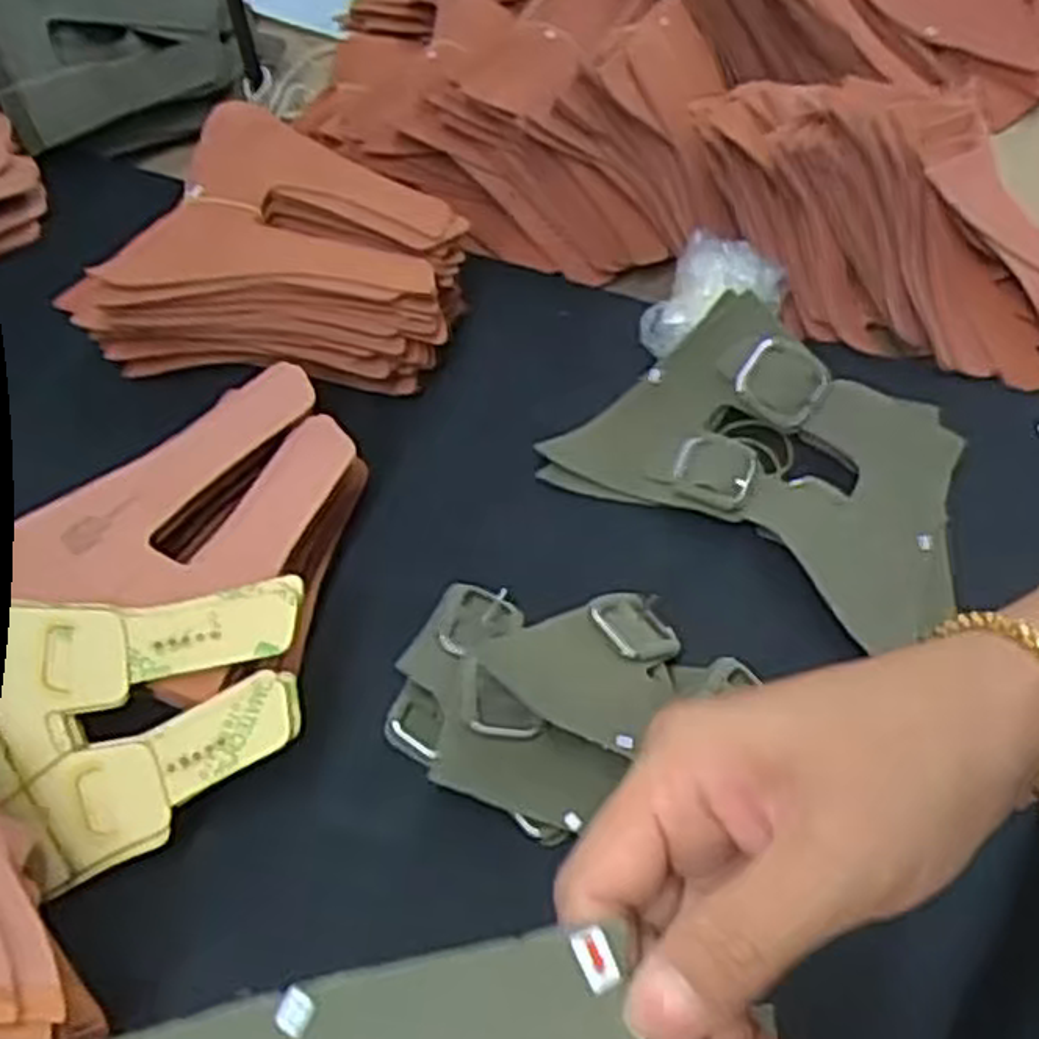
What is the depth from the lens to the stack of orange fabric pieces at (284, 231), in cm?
66.8
